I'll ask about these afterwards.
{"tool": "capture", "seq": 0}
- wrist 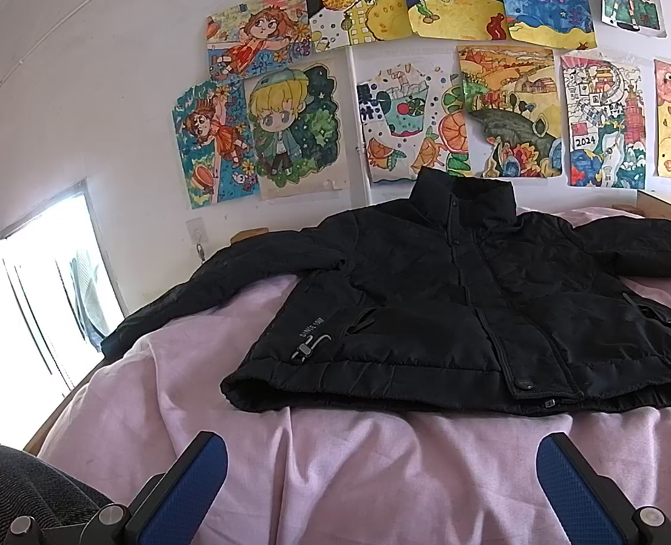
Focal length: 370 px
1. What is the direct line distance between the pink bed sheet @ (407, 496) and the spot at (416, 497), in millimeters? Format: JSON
{"estimate_mm": 5}
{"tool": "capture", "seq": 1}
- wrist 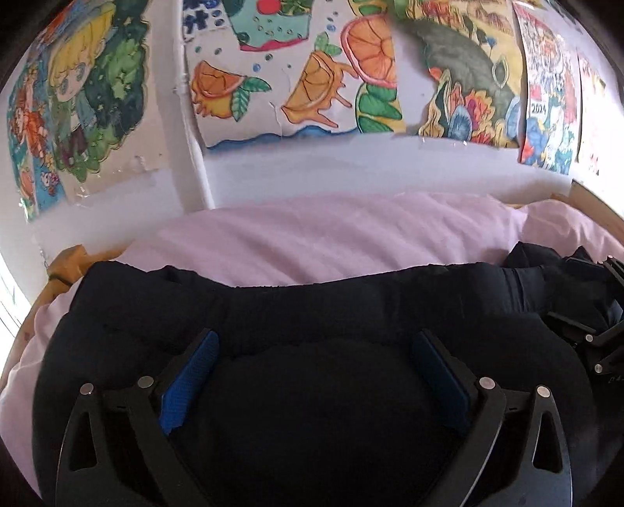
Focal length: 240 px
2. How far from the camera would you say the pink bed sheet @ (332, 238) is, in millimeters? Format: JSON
{"estimate_mm": 203}
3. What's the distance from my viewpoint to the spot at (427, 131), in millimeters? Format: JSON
{"estimate_mm": 265}
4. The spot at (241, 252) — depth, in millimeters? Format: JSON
{"estimate_mm": 187}
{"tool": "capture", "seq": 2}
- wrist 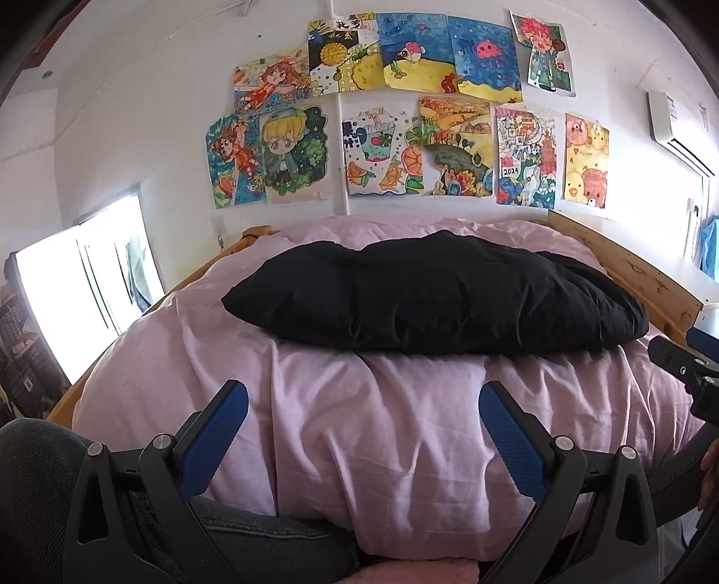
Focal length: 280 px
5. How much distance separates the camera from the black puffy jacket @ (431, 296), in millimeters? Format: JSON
{"estimate_mm": 246}
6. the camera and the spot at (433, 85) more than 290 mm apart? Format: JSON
{"estimate": true}
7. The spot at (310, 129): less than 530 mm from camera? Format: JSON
{"estimate": false}
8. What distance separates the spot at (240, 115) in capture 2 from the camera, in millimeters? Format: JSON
{"estimate_mm": 736}
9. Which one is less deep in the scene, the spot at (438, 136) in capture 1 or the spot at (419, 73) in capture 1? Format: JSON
{"estimate": "spot at (419, 73) in capture 1"}
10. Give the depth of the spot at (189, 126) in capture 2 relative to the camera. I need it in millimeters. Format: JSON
{"estimate_mm": 750}
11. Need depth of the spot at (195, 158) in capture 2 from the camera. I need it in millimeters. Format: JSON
{"estimate_mm": 820}
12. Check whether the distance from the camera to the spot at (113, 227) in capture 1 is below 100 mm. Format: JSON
{"estimate": false}
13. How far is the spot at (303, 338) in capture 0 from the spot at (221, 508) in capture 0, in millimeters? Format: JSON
{"estimate_mm": 138}
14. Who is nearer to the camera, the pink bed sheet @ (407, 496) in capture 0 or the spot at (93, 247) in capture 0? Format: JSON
{"estimate": "pink bed sheet @ (407, 496) in capture 0"}
